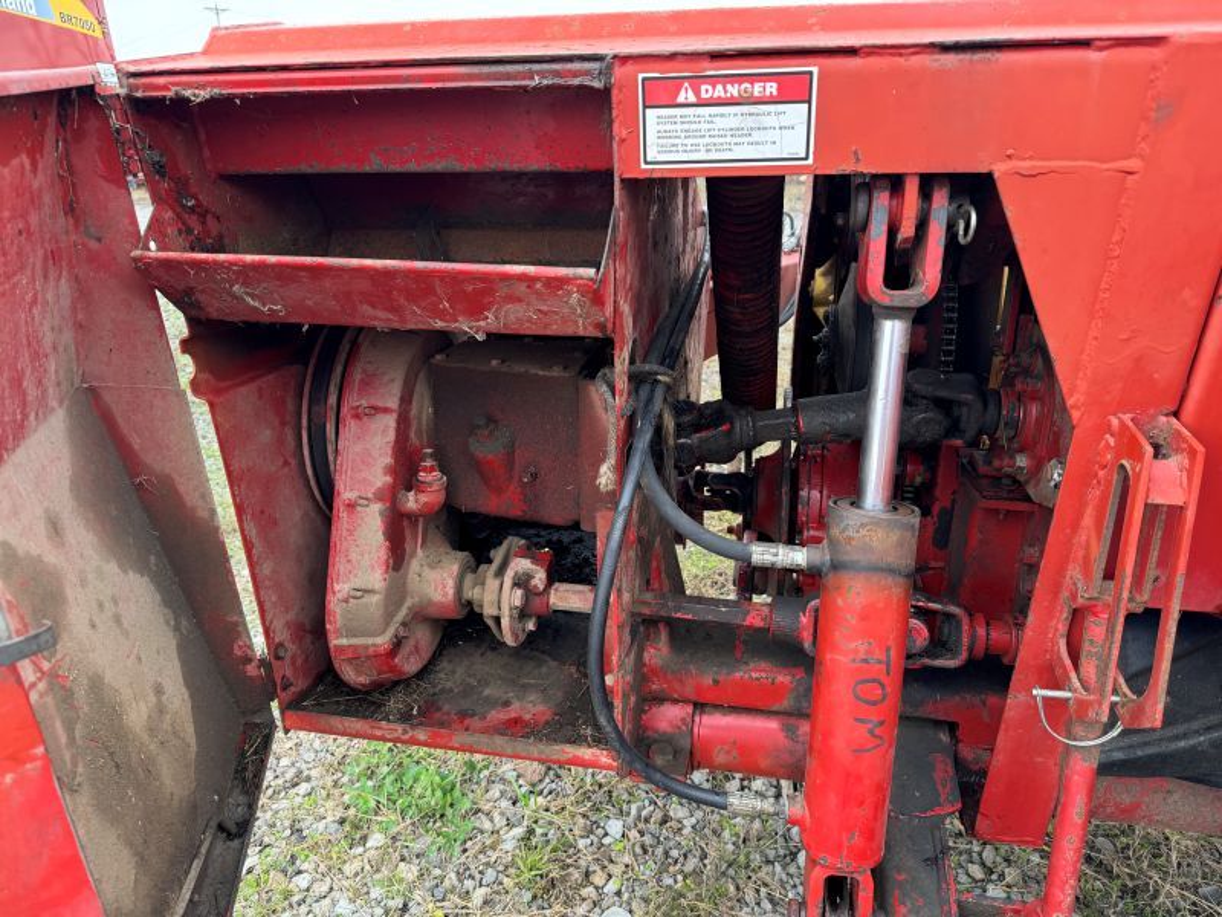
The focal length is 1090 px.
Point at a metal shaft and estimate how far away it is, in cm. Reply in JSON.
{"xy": [883, 408], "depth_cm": 91.0}
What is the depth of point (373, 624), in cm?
115.9
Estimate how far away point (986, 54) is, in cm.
80.2
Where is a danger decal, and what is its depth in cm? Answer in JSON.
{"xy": [727, 118], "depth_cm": 85.0}
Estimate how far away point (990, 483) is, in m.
1.174
